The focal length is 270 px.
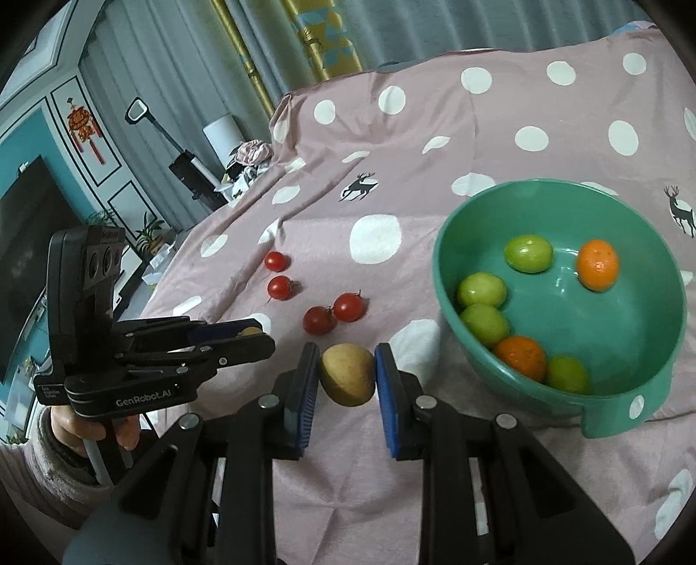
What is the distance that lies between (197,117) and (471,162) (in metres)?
1.56

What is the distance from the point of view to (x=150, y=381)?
96 millimetres

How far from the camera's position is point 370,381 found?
0.344 ft

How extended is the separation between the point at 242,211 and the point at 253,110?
91.7 centimetres

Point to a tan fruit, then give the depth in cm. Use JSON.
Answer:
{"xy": [348, 374], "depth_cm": 10.2}

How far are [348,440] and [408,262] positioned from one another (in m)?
0.18

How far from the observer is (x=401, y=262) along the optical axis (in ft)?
0.92

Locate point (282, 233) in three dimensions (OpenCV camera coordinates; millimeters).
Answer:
(-102, -78, 392)

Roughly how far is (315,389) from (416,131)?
0.58 m

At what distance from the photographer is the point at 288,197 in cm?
53.5

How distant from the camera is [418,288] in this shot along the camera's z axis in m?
0.23

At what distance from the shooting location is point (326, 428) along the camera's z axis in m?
0.18

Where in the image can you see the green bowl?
[609, 417]

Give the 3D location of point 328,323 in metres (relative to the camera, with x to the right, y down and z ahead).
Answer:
(-0.020, 0.037, 0.251)

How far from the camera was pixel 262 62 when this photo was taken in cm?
77.9

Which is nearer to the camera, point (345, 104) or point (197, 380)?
point (197, 380)

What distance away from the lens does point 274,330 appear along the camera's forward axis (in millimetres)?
290

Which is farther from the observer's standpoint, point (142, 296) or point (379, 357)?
point (142, 296)

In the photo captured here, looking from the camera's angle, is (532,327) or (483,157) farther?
(483,157)
